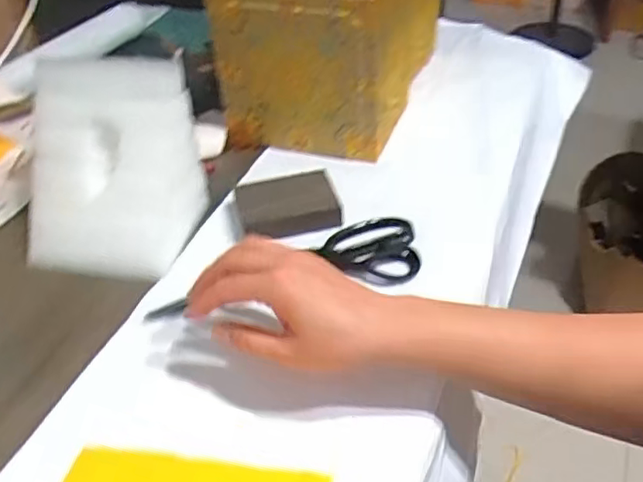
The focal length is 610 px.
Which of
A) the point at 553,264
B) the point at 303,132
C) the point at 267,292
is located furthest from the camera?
the point at 553,264

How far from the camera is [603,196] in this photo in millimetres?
1534

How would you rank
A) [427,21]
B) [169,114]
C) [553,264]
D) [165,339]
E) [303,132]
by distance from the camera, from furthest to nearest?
1. [553,264]
2. [427,21]
3. [303,132]
4. [169,114]
5. [165,339]

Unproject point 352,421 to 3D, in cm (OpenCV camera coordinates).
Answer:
(2.2, 12.7, 43.4)

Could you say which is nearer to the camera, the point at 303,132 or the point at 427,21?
the point at 303,132

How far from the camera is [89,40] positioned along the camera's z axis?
96.7 cm

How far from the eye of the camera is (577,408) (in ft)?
1.337

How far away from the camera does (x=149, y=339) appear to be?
19.90 inches

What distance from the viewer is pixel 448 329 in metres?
0.405

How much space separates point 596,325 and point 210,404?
278 mm

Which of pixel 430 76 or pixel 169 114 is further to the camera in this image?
pixel 430 76

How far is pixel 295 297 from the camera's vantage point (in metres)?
0.399

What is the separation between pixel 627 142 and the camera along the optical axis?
7.125ft

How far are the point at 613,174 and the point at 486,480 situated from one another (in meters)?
0.830

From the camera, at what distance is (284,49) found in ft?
2.062

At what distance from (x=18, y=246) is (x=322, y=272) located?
343 millimetres

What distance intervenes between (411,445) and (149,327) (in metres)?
0.235

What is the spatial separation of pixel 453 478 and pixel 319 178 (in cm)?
31.1

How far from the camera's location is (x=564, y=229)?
178.0cm

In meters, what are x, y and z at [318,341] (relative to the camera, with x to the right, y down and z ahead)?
(-0.002, 0.065, 0.401)

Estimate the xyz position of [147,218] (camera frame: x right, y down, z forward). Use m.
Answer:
(-0.165, -0.021, 0.583)

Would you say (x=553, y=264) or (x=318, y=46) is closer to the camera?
(x=318, y=46)

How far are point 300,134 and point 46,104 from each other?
0.863 ft
